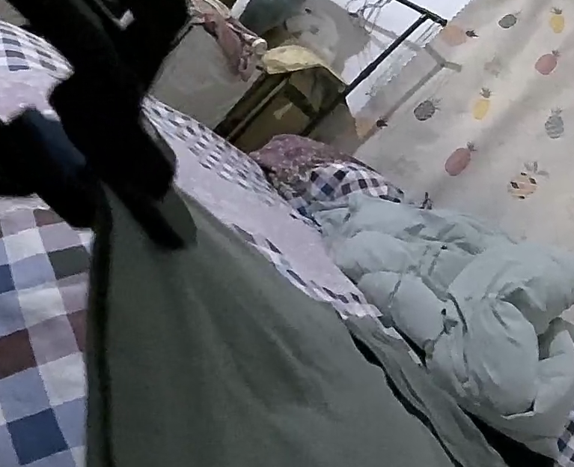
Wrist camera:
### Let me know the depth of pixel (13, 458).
0.5 feet

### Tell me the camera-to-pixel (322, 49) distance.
6.0 feet

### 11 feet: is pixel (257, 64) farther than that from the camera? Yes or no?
no

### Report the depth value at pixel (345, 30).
6.1 feet

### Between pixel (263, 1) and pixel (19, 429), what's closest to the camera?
pixel (19, 429)

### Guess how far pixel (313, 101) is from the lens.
5.5 feet

